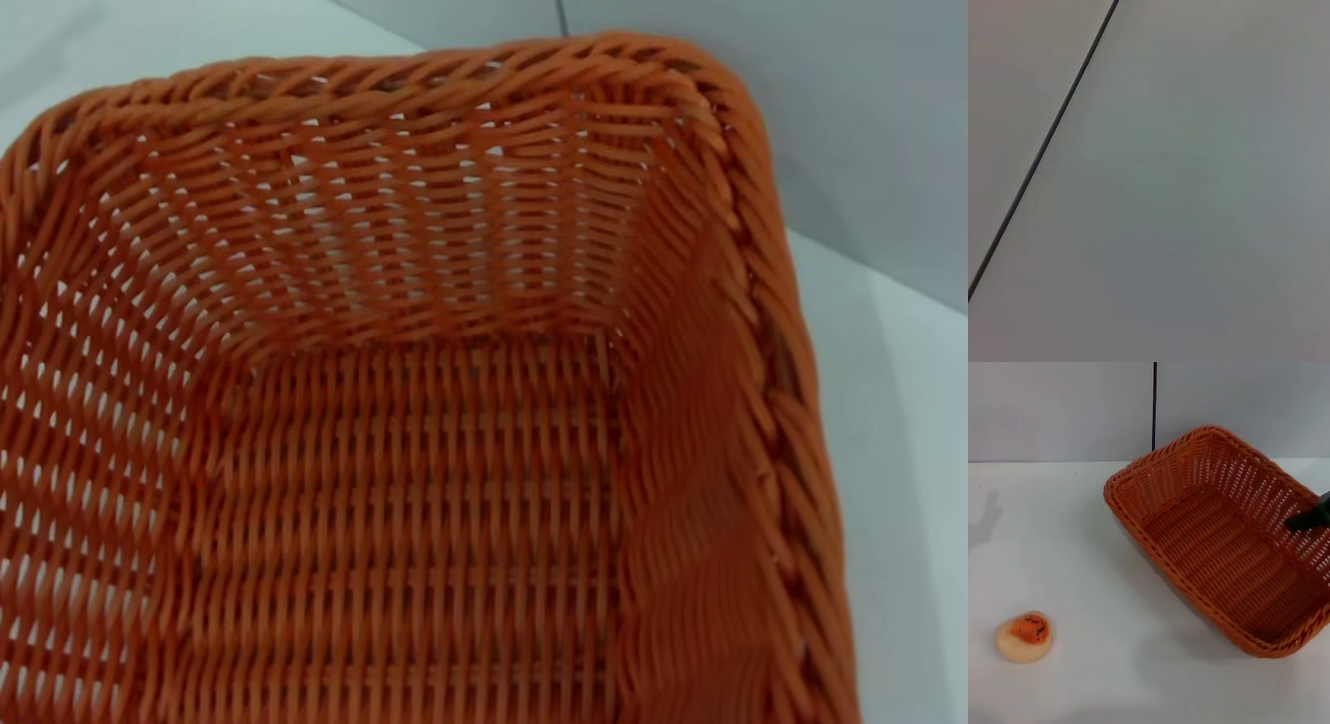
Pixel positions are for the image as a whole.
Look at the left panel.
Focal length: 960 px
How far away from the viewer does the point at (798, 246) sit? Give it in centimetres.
roughly 32.2 cm
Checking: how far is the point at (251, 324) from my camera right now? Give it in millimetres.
roughly 330 mm
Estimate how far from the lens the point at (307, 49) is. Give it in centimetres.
roughly 40.1 cm
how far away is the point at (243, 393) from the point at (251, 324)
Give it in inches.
roughly 1.0 in
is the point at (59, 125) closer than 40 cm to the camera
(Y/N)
Y
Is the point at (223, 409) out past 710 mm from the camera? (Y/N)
N
